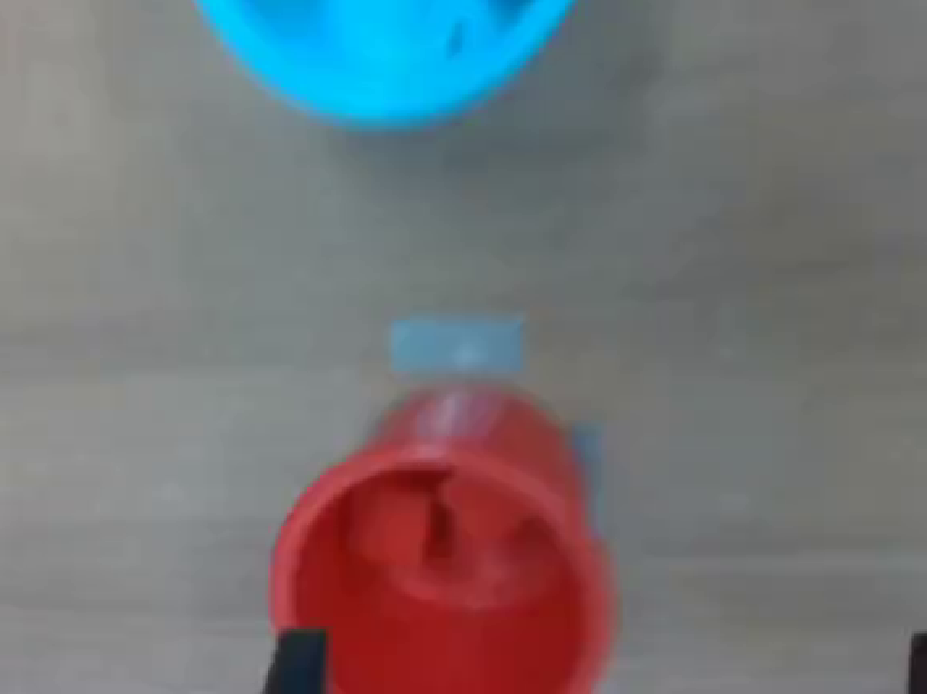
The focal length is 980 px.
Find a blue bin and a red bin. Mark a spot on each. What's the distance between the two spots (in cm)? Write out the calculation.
Blue bin: pixel (378, 18), depth ≈ 29.3 cm
Red bin: pixel (441, 564), depth ≈ 34.6 cm
Gap in the image plane ≈ 17.6 cm
Depth gap = 34.6 - 29.3 = 5.3 cm
Total distance = √(gap in the image plane² + depth gap²) = √(17.6² + 5.3²) = 18.4 cm
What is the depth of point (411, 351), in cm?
33.2
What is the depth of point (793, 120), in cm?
28.9
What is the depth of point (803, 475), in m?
0.320
